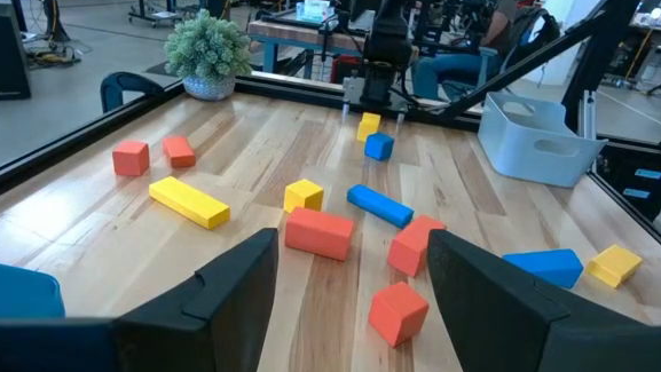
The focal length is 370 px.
Please tell me the depth of the point at 408,198 as seen from the camera. Report lengths in centimeters. A rough figure will do. Reply in plain English.
Answer: Close to 47 centimetres.
Any idea how far the point at 408,198 is from the point at 527,200 (centimeters)? A rough figure will do. Reply in plain English.
Answer: Around 17 centimetres, point to point.
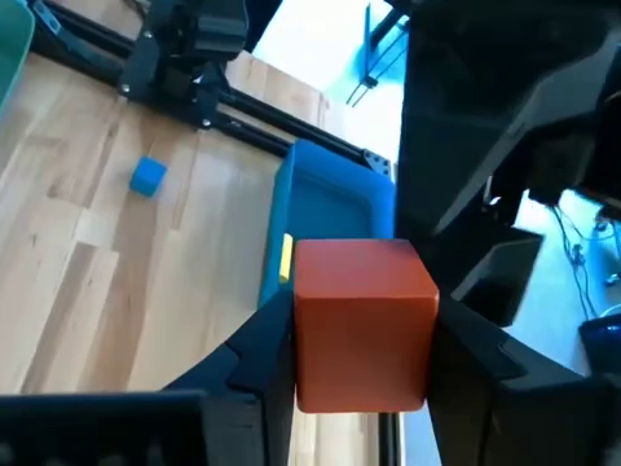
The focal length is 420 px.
Please tell me the depth of the point at 524,27 as seen from the camera. Report lengths in centimeters. A rough figure will do. Reply in plain English.
Answer: Close to 12 centimetres.
Any idea how far the point at 524,27 is from the point at 480,167 (centimeters)? A rough figure will do. Reply in plain English.
Answer: Around 5 centimetres, point to point.
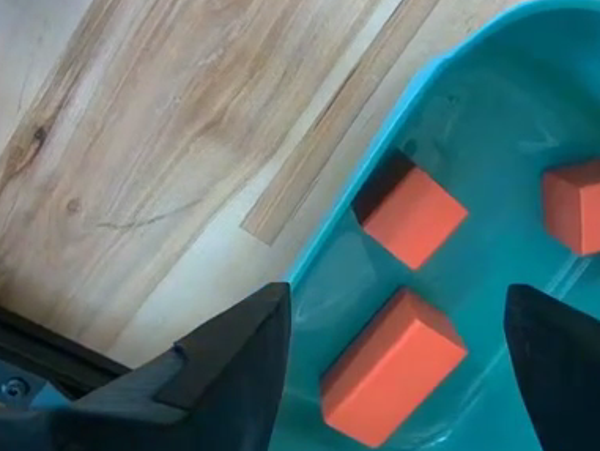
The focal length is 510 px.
Please tell me the depth of the point at 559,122 as seen from the camera. Report lengths in centimeters. A rough figure will do. Reply in plain English.
Answer: Close to 20 centimetres.
Any idea how far the point at 455,297 is from the point at 293,156 (centimeters)? A rough figure will do. Reply in plain English.
Answer: Around 10 centimetres, point to point.
